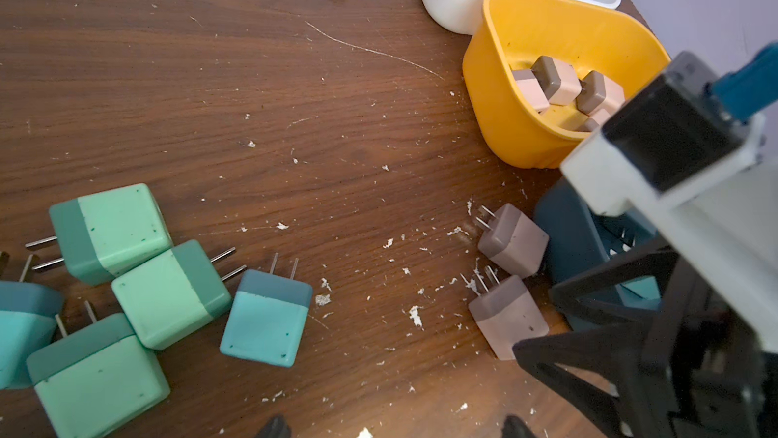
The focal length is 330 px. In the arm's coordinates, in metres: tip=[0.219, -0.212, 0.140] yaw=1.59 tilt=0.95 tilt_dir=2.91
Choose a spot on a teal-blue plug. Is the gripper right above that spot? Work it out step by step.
Teal-blue plug: at (266, 317)
Where the gripper would land: (324, 411)
Error right in the picture ≈ -0.040 m
Error up in the picture ≈ 0.046 m
Picture right, in the arm's axes = (cos(yaw), sin(yaw)) = (cos(1.59), sin(1.59)) = (-0.019, 1.000)
Picture up, in the arm's axes = (-sin(yaw), cos(yaw)) = (-1.000, -0.019)
Move = error right × picture right + error up × picture up = -0.040 × (-0.019, 1.000) + 0.046 × (-1.000, -0.019) = (-0.045, -0.041) m
Target = tip + move = (0.219, -0.212) + (-0.045, -0.041) = (0.174, -0.253) m
Distance to move = √((-0.045)² + (-0.041)²) = 0.061 m
Lined up (within 0.02 m)? 0.061 ≥ 0.02, so no
